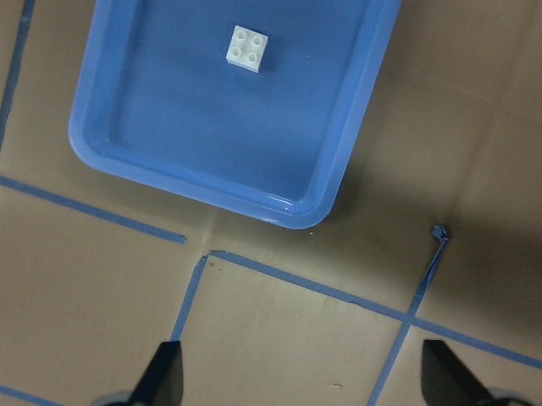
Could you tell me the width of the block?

1.3 inches

